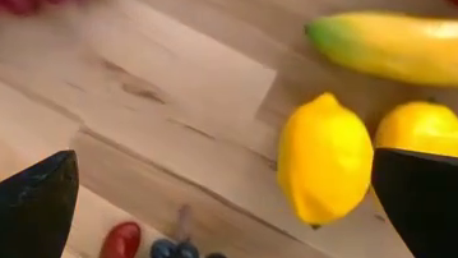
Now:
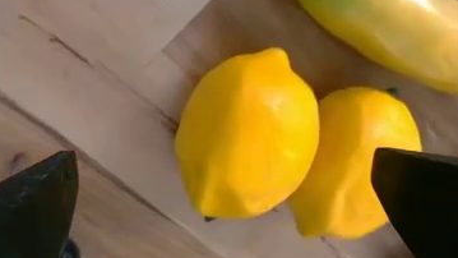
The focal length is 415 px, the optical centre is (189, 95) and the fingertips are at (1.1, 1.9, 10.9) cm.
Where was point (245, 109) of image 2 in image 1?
[305, 138]
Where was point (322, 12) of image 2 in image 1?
[347, 61]
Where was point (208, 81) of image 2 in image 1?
[285, 128]
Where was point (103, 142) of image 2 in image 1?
[233, 187]
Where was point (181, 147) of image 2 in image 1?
[278, 177]
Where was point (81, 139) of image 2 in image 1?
[219, 188]
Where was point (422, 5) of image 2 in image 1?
[413, 34]
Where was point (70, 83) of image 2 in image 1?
[203, 152]
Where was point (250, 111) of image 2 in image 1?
[309, 139]
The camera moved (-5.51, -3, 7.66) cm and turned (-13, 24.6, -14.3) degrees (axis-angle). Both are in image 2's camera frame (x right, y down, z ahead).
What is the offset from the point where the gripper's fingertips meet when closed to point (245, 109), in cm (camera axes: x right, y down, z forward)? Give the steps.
Same point in image 1: (305, 138)
Lens distortion: small
With the camera's turn undone = (305, 138) rotated by (13, -24.6, 14.3) degrees = (122, 48)
Shift in x = 122 - 245 = -123 px
Pixels from centre = 122 - 189 = -67 px
Depth = (focal length * move right - pixels from centre * move ahead) / shift = (415 * (-5.51) - (-67) * 7.66) / (-123) = (-2286.65 - (-513.22)) / (-123) = -1773.43 / (-123) = 14.4 cm
Right of the camera = (x - centre x) * depth / focal length = (245 - 189) * 14.4 / 415 = 1.9 cm
Down from the camera = (y - centre y) * depth / focal length = (109 - 95) * 14.4 / 415 = 0.5 cm
From the fingertips = (right, down, depth) - fingertips = (1.9, 0.5, 14.4) - (1.1, 1.9, 10.9) = (0.8, -1.4, 3.5) cm
Is that point where the fingertips would close? no
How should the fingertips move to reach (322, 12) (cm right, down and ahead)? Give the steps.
Same point in image 1: (347, 61)
Lens distortion: small
With the camera's turn undone = (347, 61) rotated by (13, -24.6, 14.3) degrees = (180, -14)
Shift in x = 180 - 322 = -142 px
Pixels from centre = 180 - 189 = -9 px
Depth = (focal length * move right - pixels from centre * move ahead) / shift = (415 * (-5.51) - (-9) * 7.66) / (-142) = (-2286.65 - (-68.94)) / (-142) = -2217.71 / (-142) = 15.6 cm
Right of the camera = (x - centre x) * depth / focal length = (322 - 189) * 15.6 / 415 = 5.0 cm
Down from the camera = (y - centre y) * depth / focal length = (12 - 95) * 15.6 / 415 = -3.1 cm
From the fingertips = (right, down, depth) - fingertips = (5.0, -3.1, 15.6) - (1.1, 1.9, 10.9) = (3.9, -5.0, 4.7) cm
Is that point where the fingertips would close? no
